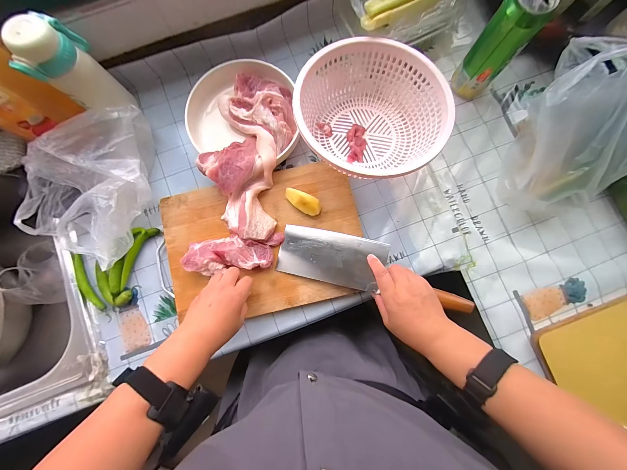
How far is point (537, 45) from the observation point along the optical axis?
1.604 feet

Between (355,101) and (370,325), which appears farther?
(370,325)

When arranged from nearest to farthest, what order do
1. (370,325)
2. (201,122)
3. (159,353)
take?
(159,353) < (201,122) < (370,325)

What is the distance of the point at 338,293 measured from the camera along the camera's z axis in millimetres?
441

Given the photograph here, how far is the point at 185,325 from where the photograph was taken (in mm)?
344

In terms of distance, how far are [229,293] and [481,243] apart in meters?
0.425

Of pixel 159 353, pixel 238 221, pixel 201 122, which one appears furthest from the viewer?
pixel 201 122

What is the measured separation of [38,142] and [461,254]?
27.60 inches

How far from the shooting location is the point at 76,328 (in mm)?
462

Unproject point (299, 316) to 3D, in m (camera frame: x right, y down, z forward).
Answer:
(-0.024, 0.141, 0.459)

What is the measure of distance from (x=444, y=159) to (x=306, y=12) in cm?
37.2

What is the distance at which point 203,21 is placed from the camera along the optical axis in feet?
1.470

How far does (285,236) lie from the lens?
0.455m

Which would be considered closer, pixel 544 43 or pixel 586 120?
pixel 586 120

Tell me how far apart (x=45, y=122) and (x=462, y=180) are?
70.0cm

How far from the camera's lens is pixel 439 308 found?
1.183ft

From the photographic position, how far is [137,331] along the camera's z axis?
1.520 ft

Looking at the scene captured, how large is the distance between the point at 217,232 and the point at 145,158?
0.197 metres

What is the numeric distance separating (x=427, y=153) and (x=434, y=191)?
0.336ft

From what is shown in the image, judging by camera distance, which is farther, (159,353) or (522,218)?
(522,218)

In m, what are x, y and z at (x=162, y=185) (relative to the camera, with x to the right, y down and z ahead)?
(-0.278, -0.091, 0.487)

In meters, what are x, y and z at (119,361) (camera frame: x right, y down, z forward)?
(-0.333, 0.217, 0.454)

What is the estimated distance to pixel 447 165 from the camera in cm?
47.7
